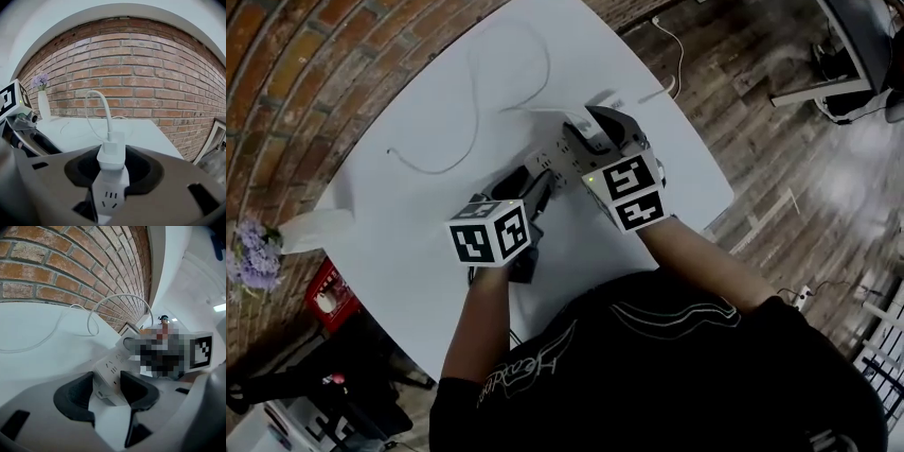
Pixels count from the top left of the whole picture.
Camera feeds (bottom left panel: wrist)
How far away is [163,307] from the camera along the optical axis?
2.365 meters

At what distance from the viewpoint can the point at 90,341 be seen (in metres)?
0.190

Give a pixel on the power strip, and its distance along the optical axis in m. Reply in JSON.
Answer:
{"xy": [113, 366], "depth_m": 0.111}

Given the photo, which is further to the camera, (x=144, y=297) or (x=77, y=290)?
(x=144, y=297)

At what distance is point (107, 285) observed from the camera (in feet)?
1.123

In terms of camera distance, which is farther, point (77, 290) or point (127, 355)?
point (77, 290)

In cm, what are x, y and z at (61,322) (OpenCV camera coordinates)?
(-15.6, -5.2, 16.7)

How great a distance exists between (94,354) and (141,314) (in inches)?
88.30

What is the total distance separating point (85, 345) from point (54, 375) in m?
0.103

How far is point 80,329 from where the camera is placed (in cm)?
20.1

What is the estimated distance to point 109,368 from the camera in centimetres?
10.6

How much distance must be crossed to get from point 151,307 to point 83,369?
2.028 metres

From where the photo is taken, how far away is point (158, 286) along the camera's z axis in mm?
646

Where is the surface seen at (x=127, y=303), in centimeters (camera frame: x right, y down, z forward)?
(17.5, -41.7, 73.7)

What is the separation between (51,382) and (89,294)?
0.391 metres

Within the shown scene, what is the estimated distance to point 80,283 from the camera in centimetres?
22.7

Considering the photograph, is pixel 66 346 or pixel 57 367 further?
pixel 66 346

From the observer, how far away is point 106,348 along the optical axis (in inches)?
8.47
